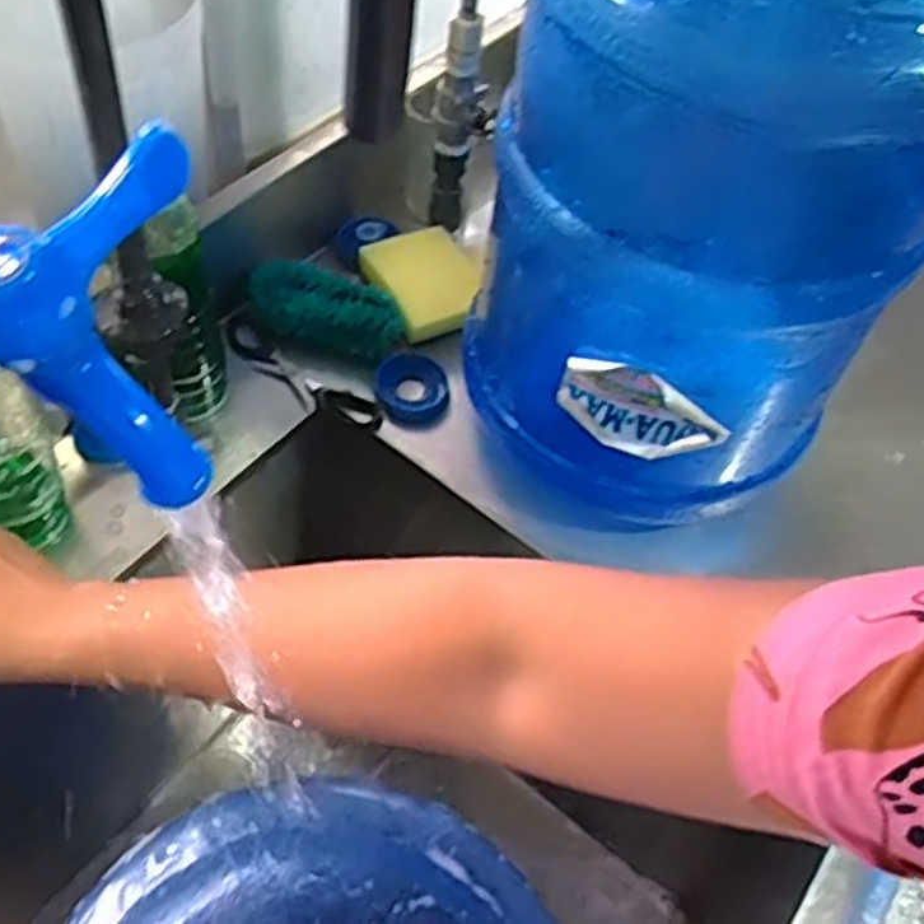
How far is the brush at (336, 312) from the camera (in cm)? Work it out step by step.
Opposite edges: (246, 288), (407, 332)
Physical size across the line of sight: about 13.0 cm
Apparent size = sqrt((407 - 246)^2 + (332 - 288)^2) = 167 px
Focal length: about 940 px
Depth = focal length * physical size / apparent size = 940 * 13.0 / 167 = 73.2 cm
